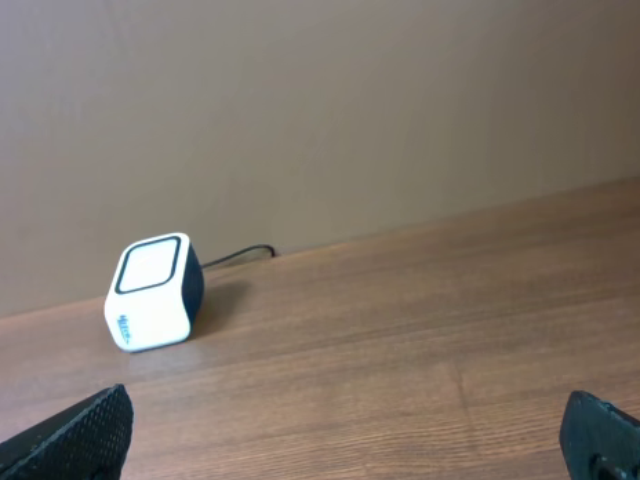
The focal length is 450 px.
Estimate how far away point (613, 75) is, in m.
0.552
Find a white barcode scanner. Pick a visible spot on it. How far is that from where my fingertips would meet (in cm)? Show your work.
Where the fingertips would meet: pixel (345, 411), depth ≈ 9.5 cm
White barcode scanner: pixel (155, 291), depth ≈ 48.1 cm
Ahead = object depth − fingertip depth = 48.1 − 9.5 = 38.6 cm
Right of the fingertips ≈ -20.6 cm
Down from the fingertips ≈ 1.4 cm
Total distance = √(ahead² + right² + down²) = √(38.6² + (-20.6)² + 1.4²) = 43.8 cm
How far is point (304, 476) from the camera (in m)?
0.303
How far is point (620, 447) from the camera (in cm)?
7.5
